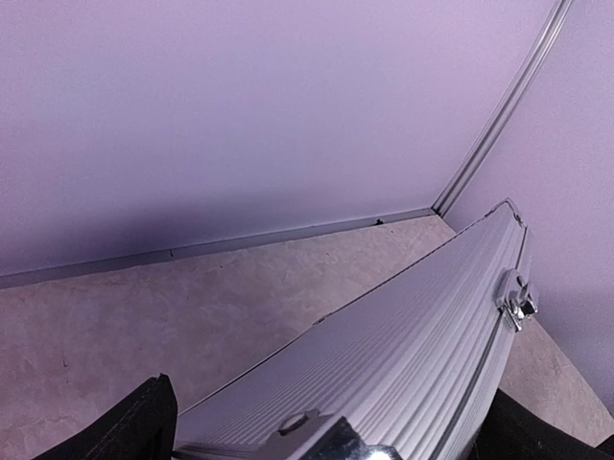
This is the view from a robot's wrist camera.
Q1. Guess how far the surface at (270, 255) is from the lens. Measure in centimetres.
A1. 42.2 cm

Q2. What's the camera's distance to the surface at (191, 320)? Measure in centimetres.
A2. 31.0 cm

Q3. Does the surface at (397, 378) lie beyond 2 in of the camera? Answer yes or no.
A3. yes

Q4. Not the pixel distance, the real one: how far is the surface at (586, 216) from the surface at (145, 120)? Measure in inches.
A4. 29.6 in

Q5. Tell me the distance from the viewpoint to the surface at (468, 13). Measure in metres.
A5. 0.371 m

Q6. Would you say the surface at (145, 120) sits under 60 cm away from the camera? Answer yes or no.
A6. yes

